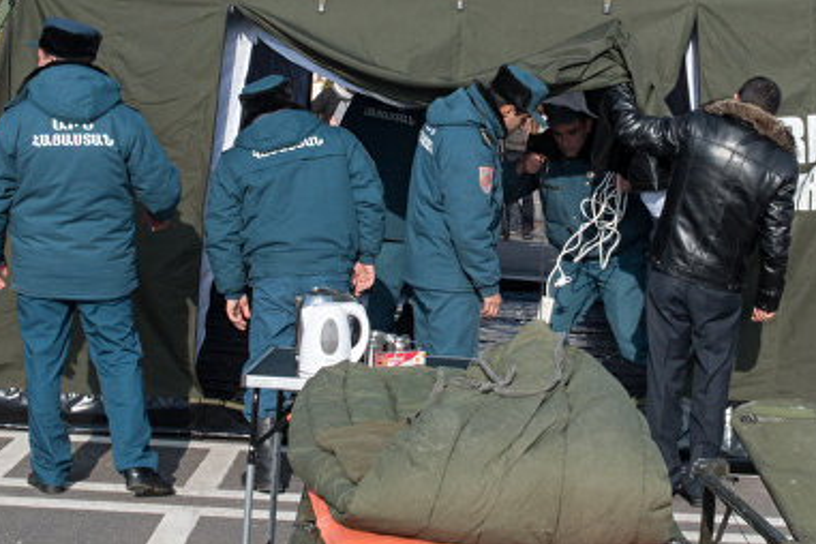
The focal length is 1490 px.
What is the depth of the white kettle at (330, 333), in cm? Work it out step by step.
Opposite edges: (312, 293), (312, 378)
Real span: about 32.4 cm
Apparent span = 378 - 293 = 85 px
Depth = focal length * real span / apparent span = 1490 * 32.4 / 85 = 568.0 cm
